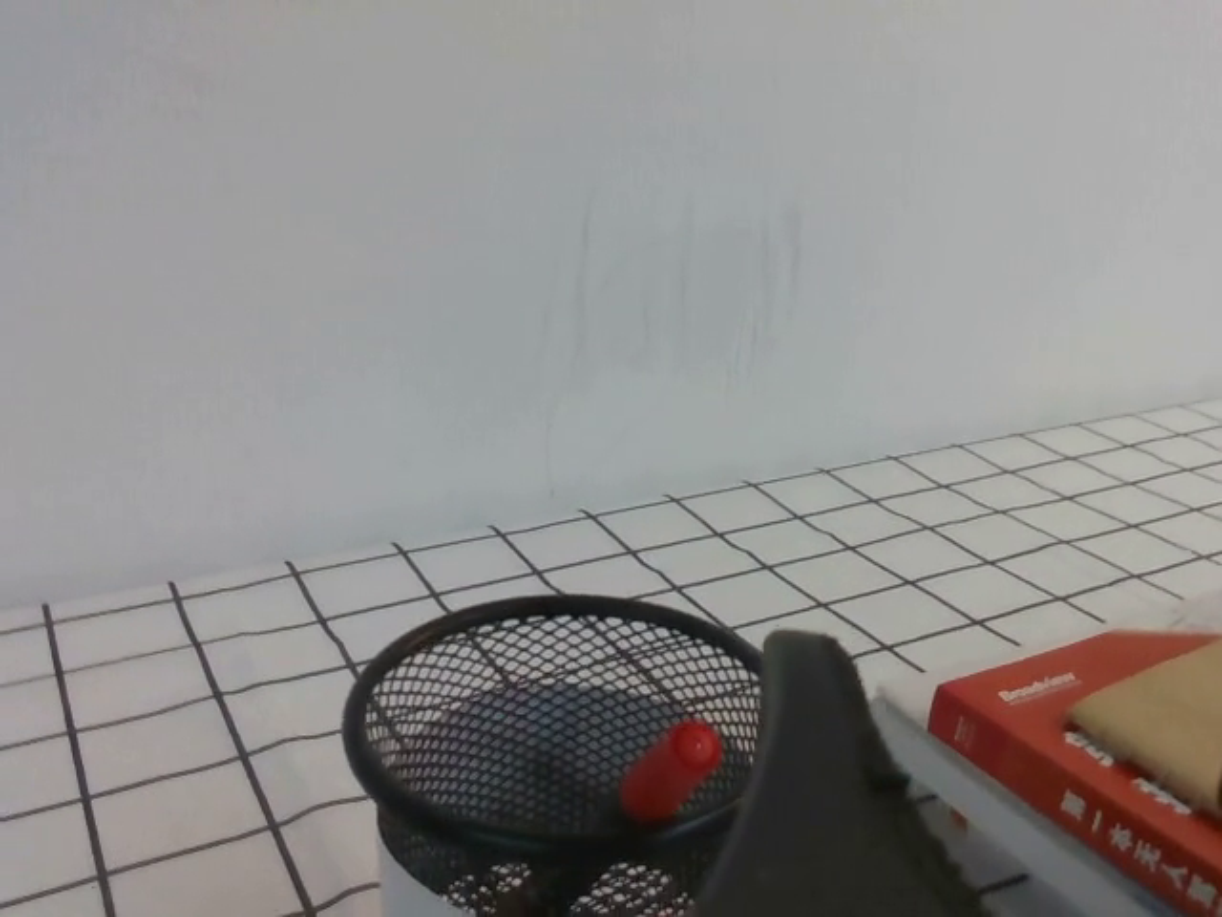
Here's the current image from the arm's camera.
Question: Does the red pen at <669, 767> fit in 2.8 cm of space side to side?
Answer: yes

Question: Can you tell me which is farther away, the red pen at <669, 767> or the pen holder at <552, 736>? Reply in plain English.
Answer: Farther: the pen holder

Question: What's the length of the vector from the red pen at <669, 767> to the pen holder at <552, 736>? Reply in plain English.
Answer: Estimated: 8.6 cm.

